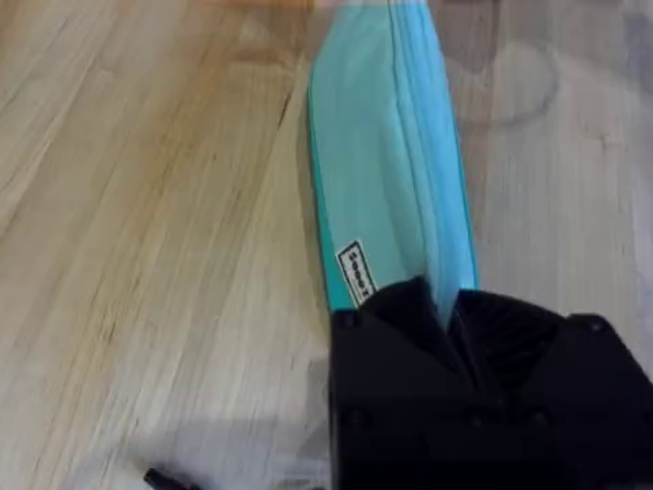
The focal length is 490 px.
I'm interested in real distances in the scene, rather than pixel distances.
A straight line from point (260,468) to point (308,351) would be 6.1 centimetres long.
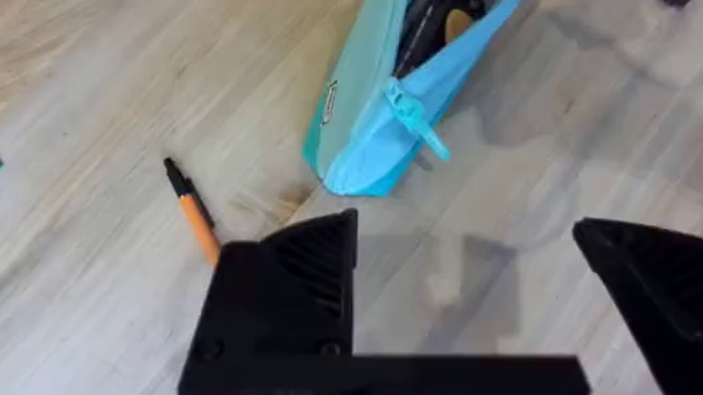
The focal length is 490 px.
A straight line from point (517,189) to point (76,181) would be 34.8 centimetres long.
